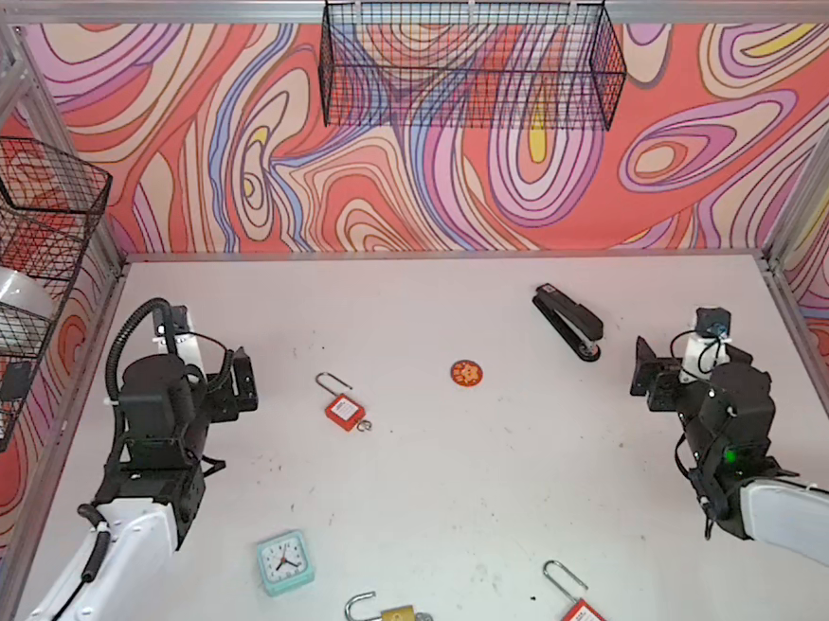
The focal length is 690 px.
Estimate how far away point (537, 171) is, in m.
1.167
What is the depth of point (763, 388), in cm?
69.9
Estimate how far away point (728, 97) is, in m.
1.066
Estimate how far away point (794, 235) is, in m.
1.233
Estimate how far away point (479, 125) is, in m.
1.118
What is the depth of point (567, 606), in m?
0.847
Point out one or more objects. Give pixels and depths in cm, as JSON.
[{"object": "mint green alarm clock", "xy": [286, 566], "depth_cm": 85.8}, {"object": "black stapler", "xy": [582, 328], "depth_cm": 108.3}]
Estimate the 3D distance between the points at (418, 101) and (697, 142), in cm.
46.1
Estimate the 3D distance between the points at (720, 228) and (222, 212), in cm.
89.5
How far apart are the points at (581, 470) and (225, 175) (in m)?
0.732
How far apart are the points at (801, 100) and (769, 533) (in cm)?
73.7
